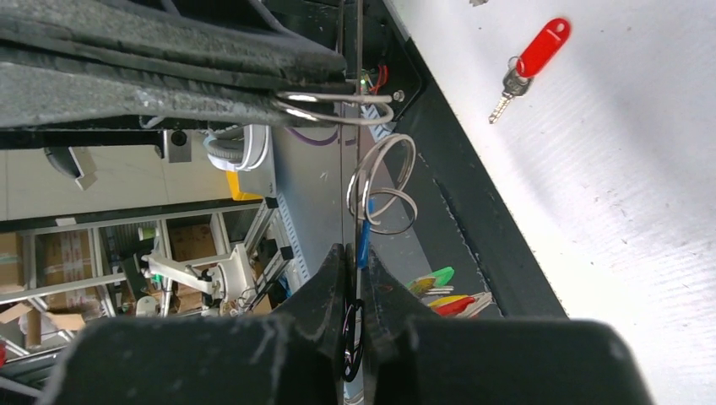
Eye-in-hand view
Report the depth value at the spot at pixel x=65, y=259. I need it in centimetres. 217.0 centimetres
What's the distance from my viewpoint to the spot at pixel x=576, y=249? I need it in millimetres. 286 millimetres
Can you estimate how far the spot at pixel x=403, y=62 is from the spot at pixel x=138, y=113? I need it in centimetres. 38.1 centimetres
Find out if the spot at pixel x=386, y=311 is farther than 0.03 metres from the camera yes
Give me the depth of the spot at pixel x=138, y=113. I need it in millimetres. 78 millimetres
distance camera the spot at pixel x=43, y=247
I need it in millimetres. 2137 millimetres
